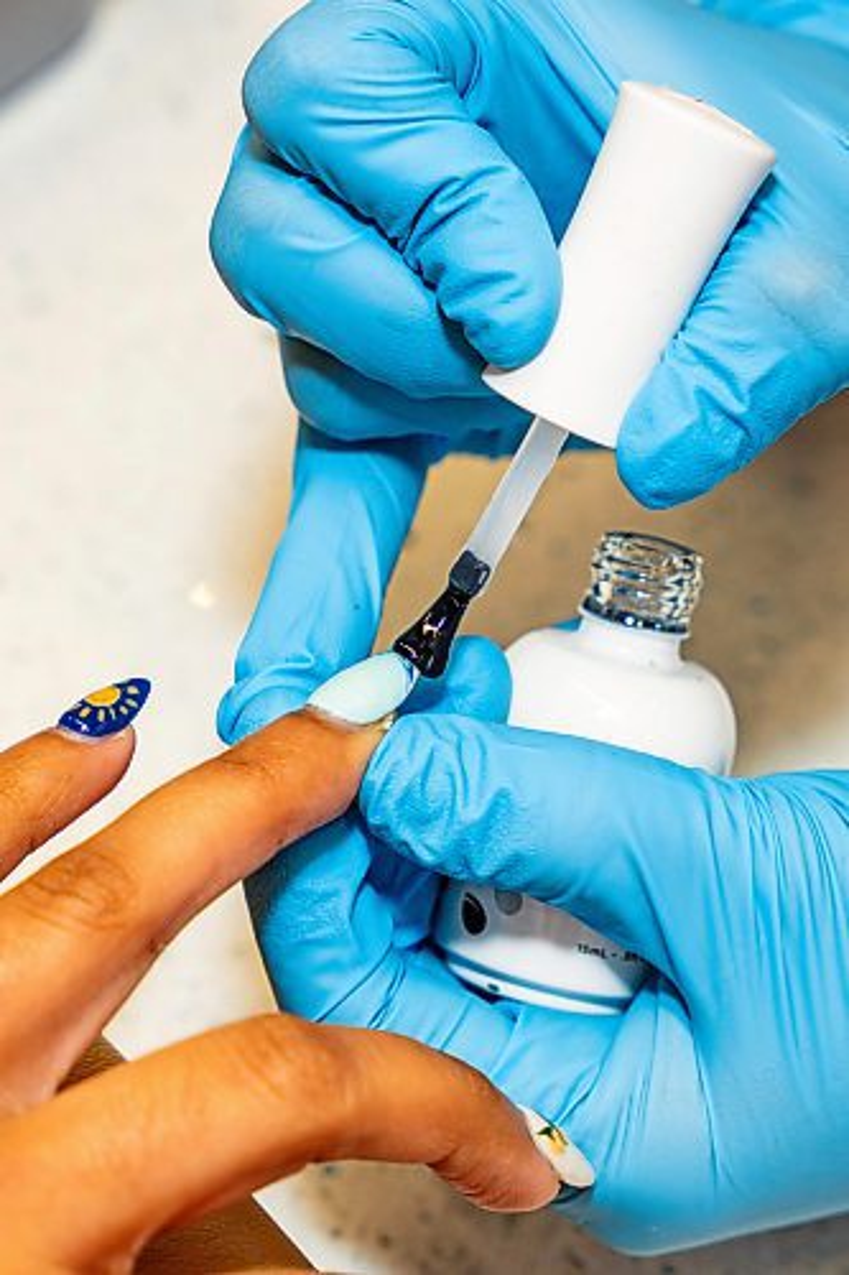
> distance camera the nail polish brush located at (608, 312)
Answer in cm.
Around 26.3 centimeters.
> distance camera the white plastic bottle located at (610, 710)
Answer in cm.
Around 27.9 centimeters.
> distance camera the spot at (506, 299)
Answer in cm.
Around 26.3 centimeters.
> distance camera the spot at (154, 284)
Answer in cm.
Around 38.7 centimeters.
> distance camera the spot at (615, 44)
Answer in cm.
Around 28.9 centimeters.
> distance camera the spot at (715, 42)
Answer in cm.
Around 29.3 centimeters.
